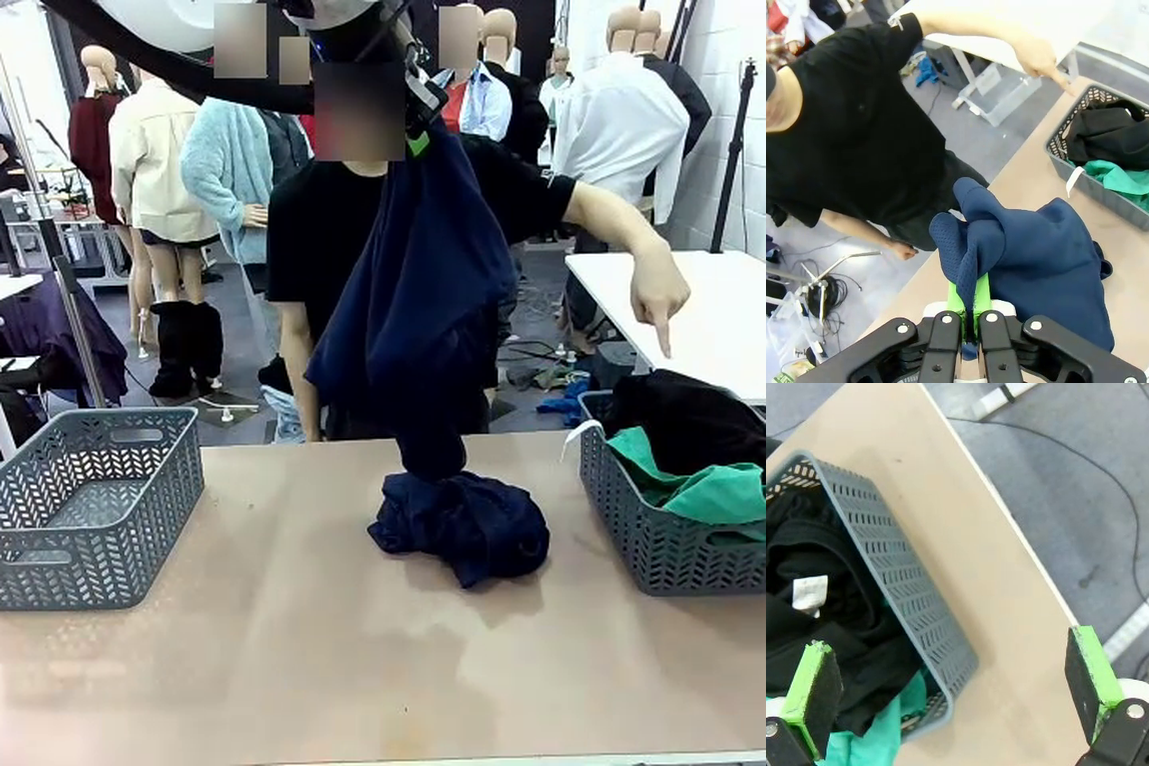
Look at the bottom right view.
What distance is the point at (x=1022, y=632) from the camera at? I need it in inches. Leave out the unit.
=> 17.7
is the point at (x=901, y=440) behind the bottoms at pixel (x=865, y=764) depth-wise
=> Yes.
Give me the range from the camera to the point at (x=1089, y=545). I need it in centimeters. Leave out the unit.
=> 124.7
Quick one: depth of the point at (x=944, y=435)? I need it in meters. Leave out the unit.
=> 0.455
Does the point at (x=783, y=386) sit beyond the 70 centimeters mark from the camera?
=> Yes.
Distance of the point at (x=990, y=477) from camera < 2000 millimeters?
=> Yes.
